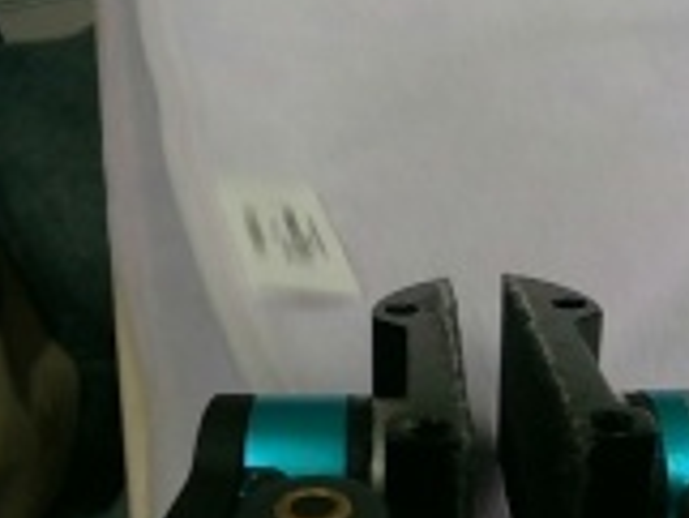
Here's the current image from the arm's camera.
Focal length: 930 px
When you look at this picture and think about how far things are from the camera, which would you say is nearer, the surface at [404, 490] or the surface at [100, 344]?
the surface at [404, 490]
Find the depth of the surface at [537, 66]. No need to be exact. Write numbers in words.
twenty-four centimetres
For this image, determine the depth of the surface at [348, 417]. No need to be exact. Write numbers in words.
nine centimetres
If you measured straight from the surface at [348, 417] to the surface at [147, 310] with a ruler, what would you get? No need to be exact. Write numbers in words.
thirteen centimetres
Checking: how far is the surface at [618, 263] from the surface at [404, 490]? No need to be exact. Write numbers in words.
thirteen centimetres
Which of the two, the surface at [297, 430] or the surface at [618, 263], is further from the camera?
the surface at [618, 263]
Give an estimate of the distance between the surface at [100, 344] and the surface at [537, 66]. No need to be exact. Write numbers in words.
twenty centimetres
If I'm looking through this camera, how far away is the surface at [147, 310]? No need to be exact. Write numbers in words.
twenty-one centimetres
